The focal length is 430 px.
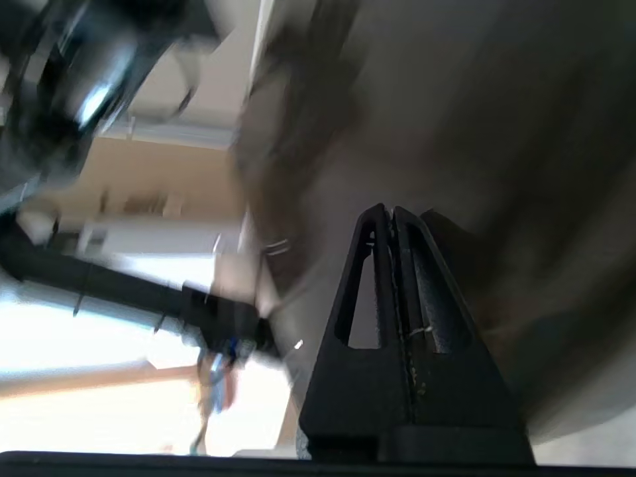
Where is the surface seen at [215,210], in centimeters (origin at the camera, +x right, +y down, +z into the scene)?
(-56.9, -15.7, 246.5)

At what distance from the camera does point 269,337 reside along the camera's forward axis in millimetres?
623

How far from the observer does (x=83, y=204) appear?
230.9 centimetres

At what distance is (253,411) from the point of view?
1.05 metres

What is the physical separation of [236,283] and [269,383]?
0.843ft

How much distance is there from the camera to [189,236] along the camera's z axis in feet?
7.65

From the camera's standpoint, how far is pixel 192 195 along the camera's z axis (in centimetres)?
239.4

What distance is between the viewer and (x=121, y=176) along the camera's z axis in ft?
7.43

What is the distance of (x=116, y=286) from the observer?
551mm

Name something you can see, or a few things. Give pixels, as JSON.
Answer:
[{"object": "dark lid", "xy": [554, 166]}]

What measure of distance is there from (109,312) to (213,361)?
14.6cm

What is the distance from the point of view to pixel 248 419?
3.542 feet

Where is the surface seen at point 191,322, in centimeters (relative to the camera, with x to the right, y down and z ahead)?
(-16.8, 11.3, 58.7)
